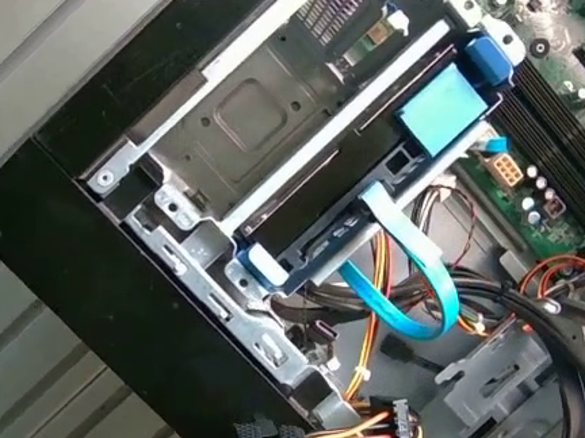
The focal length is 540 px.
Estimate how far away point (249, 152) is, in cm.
34.1
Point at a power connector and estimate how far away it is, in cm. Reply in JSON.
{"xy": [389, 430], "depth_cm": 18.2}
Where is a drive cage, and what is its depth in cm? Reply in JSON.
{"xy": [255, 129], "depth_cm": 34.0}
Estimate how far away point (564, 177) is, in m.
0.33
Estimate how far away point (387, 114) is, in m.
0.19
